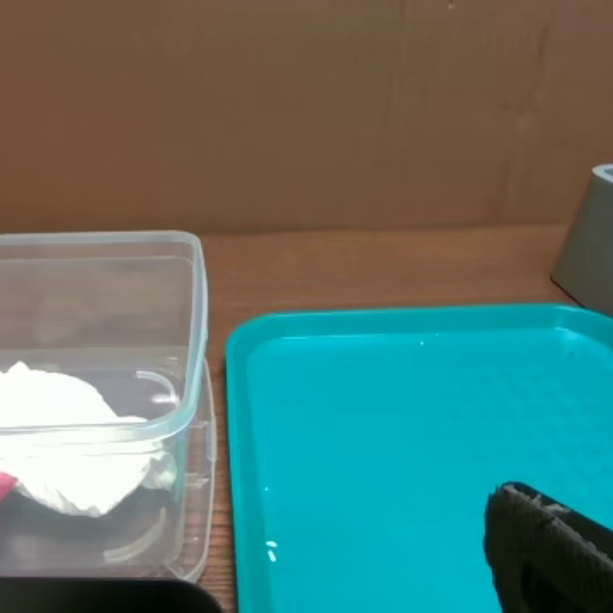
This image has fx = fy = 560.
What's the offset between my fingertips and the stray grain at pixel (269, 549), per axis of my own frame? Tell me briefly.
That's 0.022m right, 0.154m down and 0.121m forward.

